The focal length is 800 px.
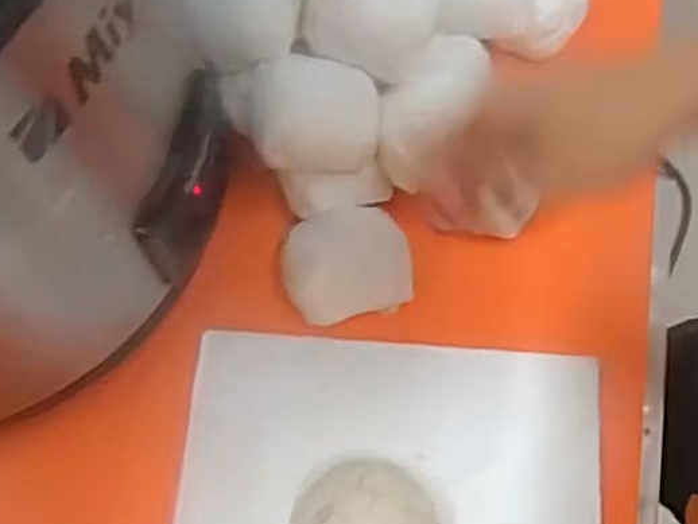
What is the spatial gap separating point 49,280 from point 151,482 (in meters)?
0.202

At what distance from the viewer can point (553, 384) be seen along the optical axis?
1.765 feet

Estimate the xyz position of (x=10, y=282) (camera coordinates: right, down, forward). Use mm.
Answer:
(-193, 12, 468)

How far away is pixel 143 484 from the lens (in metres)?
0.603

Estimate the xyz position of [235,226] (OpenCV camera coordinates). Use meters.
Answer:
(-0.087, -0.027, 0.626)

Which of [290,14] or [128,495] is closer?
[290,14]

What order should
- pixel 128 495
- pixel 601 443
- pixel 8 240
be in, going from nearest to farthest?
pixel 8 240 → pixel 601 443 → pixel 128 495

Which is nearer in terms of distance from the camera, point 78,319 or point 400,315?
point 78,319

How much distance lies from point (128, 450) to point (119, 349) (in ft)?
0.425

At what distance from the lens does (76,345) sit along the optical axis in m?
0.498

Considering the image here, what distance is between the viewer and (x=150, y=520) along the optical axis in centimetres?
59.4

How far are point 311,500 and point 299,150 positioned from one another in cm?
22.3

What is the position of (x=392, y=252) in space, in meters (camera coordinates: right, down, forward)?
(0.031, -0.007, 0.562)

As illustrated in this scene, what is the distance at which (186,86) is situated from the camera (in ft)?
1.628

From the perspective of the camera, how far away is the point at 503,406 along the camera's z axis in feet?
1.766

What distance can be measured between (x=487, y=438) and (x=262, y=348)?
6.51 inches

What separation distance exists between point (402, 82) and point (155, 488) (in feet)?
1.138

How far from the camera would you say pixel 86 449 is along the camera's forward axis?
23.58 inches

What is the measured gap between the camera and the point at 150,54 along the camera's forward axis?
1.577 feet

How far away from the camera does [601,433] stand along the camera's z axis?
0.526 meters

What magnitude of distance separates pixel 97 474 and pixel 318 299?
0.700 ft

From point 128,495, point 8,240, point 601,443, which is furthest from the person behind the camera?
point 128,495

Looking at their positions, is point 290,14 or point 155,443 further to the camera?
point 155,443
